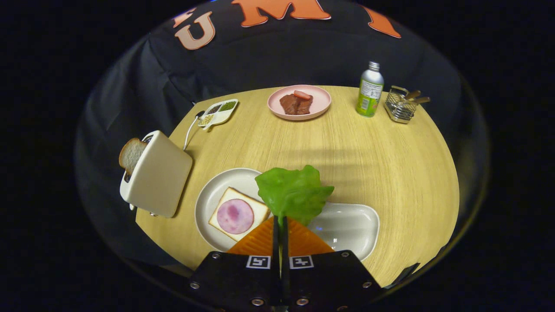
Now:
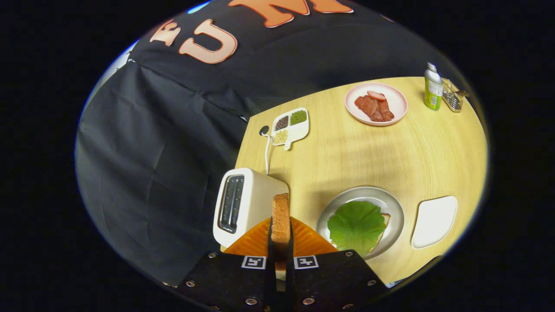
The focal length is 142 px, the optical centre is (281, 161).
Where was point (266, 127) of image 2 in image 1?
[203, 112]
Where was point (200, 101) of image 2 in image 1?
[165, 80]
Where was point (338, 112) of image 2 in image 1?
[262, 106]
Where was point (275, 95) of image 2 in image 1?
[226, 87]
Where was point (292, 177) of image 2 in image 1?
[199, 155]
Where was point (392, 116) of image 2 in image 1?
[306, 112]
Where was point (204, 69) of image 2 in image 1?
[181, 53]
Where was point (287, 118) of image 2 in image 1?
[220, 105]
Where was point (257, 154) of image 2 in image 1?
[184, 131]
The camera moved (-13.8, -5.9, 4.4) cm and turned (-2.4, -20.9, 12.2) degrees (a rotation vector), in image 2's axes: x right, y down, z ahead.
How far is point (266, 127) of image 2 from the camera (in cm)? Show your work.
In image 1: (203, 112)
Lens distortion: too large to triangulate
Estimated depth ≈ 63.1 cm
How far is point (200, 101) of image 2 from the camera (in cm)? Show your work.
In image 1: (165, 80)
Lens distortion: too large to triangulate
Estimated depth ≈ 75.0 cm
